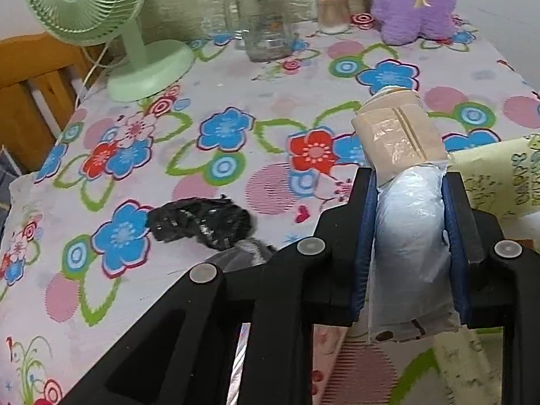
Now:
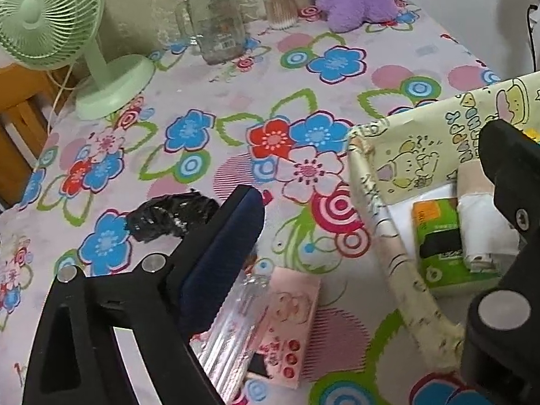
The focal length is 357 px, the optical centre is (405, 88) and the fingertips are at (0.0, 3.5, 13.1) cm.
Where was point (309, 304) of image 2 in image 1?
[338, 335]
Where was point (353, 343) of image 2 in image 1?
[379, 379]
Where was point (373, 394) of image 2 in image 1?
out of view
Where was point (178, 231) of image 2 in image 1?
[202, 238]
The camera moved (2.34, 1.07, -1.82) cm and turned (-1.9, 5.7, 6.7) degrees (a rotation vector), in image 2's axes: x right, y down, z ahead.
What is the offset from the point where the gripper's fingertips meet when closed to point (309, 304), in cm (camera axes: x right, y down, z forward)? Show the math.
Same point in image 1: (338, 335)
Lens distortion: too large to triangulate
Estimated depth ≈ 21.2 cm
Right of the camera ≈ -6.7 cm
Down from the camera ≈ 15.3 cm
From the fingertips = (right, down, depth) - fingertips = (-6.7, 15.3, 21.2) - (0.0, 3.5, 13.1) = (-6.7, 11.8, 8.1) cm
Is that point where the fingertips would close? no
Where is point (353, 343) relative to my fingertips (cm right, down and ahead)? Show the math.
Same point in image 1: (379, 379)
Lens distortion: too large to triangulate
Estimated depth ≈ 19.8 cm
Right of the camera ≈ -3.5 cm
Down from the camera ≈ 17.6 cm
From the fingertips = (right, down, depth) - fingertips = (-3.5, 17.6, 19.8) - (0.0, 3.5, 13.1) = (-3.5, 14.1, 6.7) cm
Is that point where the fingertips would close? no
